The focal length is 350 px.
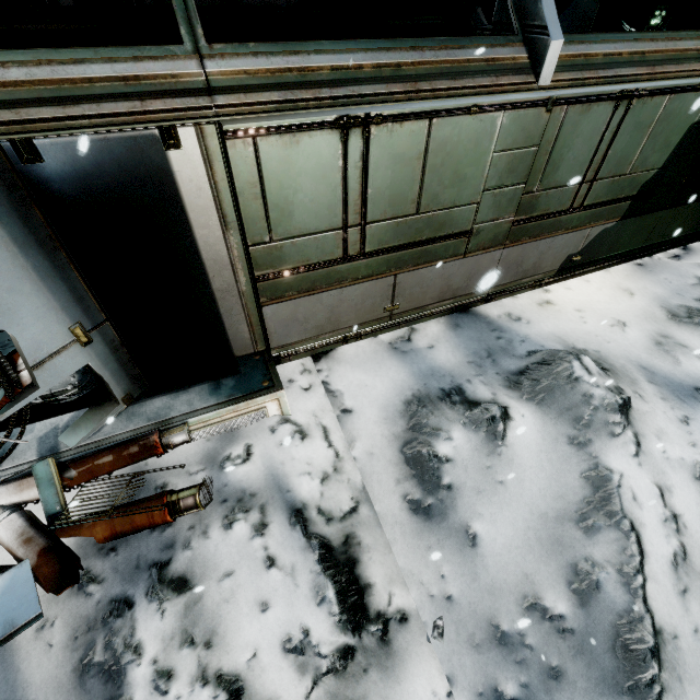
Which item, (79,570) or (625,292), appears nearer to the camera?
(79,570)

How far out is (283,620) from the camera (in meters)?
2.76

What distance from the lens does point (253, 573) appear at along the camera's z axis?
299cm

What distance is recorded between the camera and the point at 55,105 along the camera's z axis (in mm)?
2684

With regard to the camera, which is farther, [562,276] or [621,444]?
[562,276]

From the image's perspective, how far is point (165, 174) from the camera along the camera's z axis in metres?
3.04

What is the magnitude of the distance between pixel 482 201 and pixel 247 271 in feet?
10.0

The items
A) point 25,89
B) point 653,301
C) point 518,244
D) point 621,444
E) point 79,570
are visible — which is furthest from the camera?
point 653,301

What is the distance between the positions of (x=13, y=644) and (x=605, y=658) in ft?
16.4

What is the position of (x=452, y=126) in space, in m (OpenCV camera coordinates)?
(1.06, -2.32, 3.62)

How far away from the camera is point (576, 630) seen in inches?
123

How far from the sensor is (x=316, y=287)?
4297 mm

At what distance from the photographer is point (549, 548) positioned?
3465 mm

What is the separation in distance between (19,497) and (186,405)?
169 centimetres

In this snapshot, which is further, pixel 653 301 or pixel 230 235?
pixel 653 301

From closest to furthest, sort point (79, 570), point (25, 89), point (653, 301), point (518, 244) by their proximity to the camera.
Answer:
point (25, 89) → point (79, 570) → point (518, 244) → point (653, 301)

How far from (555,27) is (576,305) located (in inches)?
152

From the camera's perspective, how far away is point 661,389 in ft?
15.2

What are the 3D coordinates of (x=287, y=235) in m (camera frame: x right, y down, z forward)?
(-0.67, -1.21, 3.70)

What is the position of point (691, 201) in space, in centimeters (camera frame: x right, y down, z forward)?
(621, -269, 636)

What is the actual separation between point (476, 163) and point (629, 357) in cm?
363

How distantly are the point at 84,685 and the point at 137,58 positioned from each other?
192 inches

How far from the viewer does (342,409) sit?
4586mm
